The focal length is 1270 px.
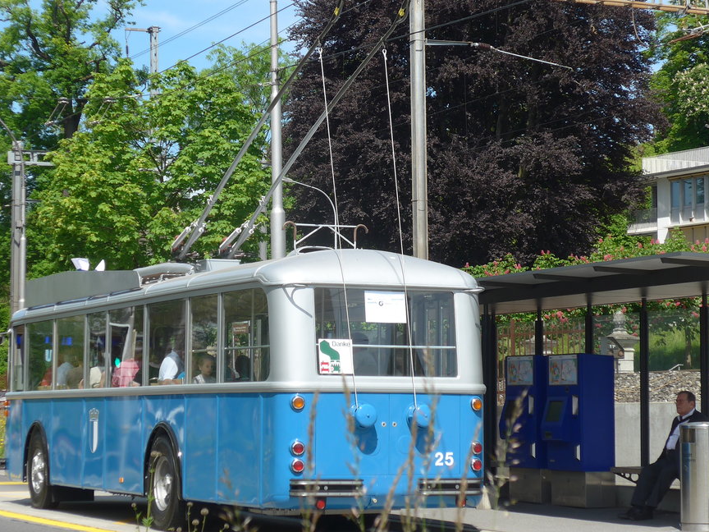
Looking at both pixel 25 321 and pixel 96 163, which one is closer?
pixel 25 321

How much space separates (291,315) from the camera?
489 inches

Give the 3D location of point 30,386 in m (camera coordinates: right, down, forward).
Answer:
(-4.75, 1.76, 18.52)

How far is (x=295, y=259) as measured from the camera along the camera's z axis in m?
12.8

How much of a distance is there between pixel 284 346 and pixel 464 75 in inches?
917

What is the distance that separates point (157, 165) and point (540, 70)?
11033 millimetres

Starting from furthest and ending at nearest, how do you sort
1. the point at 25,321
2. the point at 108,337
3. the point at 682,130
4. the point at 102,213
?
the point at 682,130, the point at 102,213, the point at 25,321, the point at 108,337

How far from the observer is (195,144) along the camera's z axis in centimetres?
3449

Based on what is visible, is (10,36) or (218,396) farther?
(10,36)

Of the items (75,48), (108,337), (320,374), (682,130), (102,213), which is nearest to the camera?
(320,374)

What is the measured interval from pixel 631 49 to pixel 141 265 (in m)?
14.9

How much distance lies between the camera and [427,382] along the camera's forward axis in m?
3.94

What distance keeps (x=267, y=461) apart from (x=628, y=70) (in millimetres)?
25968

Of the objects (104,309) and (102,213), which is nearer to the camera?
(104,309)

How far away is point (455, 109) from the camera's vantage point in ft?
117

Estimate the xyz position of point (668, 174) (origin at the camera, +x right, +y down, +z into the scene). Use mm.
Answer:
(16670, -4867, 67966)

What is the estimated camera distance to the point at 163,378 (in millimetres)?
14301

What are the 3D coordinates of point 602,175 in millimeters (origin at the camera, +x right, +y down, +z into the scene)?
(7086, -2592, 36475)

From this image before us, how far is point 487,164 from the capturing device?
3371cm

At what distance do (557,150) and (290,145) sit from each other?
8.92 m

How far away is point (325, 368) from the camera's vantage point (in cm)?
1245

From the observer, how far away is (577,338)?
58.1ft

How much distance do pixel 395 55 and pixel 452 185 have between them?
15.1 ft
